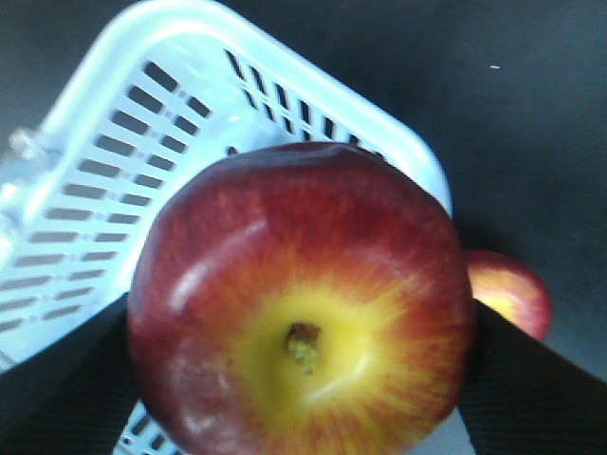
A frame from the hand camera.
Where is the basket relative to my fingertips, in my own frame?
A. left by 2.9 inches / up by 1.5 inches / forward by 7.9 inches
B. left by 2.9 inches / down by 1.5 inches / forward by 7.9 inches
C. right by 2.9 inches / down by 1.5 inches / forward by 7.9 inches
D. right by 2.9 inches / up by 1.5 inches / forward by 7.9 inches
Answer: A
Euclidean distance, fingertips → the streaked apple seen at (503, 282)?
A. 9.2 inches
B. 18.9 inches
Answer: A
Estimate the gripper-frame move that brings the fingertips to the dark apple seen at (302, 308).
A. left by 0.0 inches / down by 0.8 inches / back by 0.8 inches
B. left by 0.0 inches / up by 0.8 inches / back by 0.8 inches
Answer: B
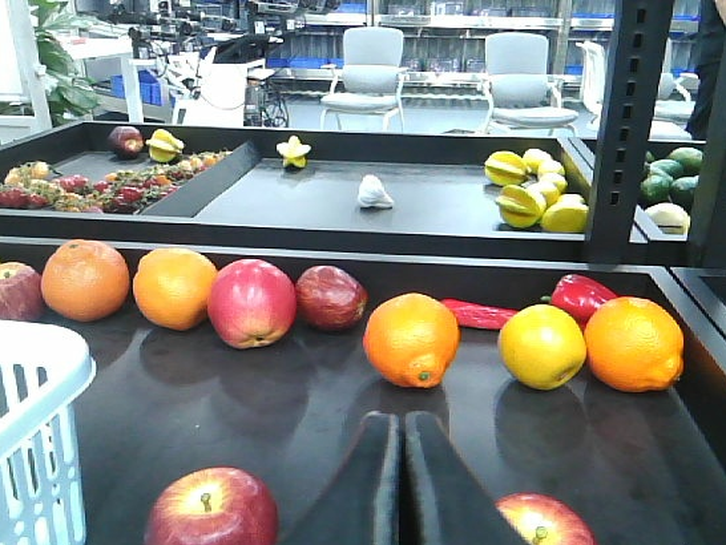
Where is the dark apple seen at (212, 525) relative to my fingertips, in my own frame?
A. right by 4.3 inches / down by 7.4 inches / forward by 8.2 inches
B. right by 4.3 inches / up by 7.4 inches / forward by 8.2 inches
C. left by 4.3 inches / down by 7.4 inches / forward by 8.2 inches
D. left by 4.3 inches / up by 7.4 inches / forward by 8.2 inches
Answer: C
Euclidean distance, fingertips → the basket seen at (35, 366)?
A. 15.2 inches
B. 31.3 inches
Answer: A
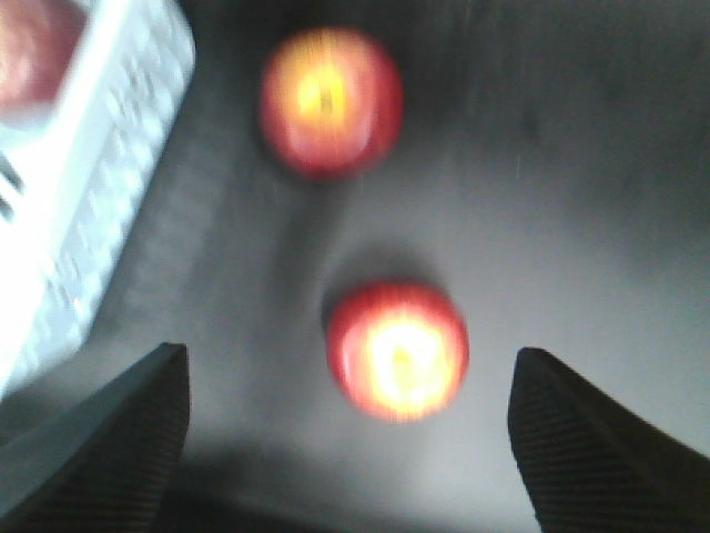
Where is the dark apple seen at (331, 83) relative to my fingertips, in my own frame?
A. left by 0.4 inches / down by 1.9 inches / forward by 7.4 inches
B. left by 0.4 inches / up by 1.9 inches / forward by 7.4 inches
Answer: B
